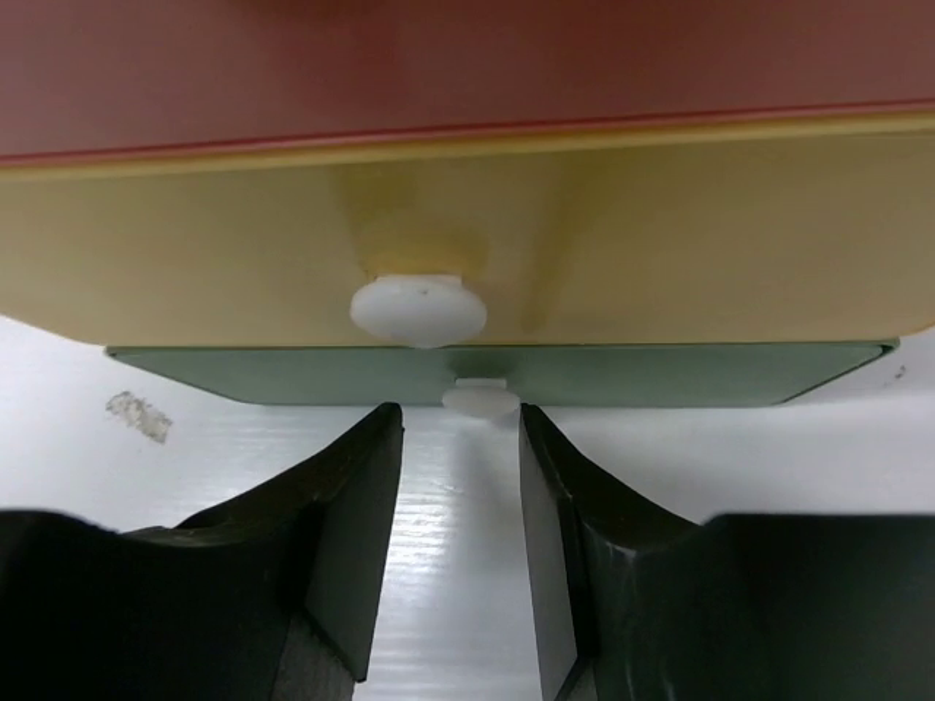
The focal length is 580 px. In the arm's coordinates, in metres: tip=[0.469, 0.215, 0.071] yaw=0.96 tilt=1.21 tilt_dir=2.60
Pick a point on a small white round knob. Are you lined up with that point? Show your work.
Small white round knob: at (411, 310)
Going straight down, the gripper lands at: (457, 419)
Offset right in the picture ≈ 0.007 m, after correcting for the viewing angle (in raw pixels, the point is left of the landing spot)
Offset up in the picture ≈ 0.004 m
Picture right, in the arm's axes = (cos(yaw), sin(yaw)) = (cos(0.96), sin(0.96)) = (0.574, 0.819)
Picture up, in the arm's axes = (-sin(yaw), cos(yaw)) = (-0.819, 0.574)
Move = offset right × picture right + offset up × picture up = 0.007 × (0.574, 0.819) + 0.004 × (-0.819, 0.574) = (0.001, 0.008) m
New position = tip + move = (0.469, 0.215) + (0.001, 0.008) = (0.470, 0.223) m
Distance to move = √(0.001² + 0.008²) = 0.008 m
Lined up (within 0.02 m)? 0.008 < 0.02, so yes
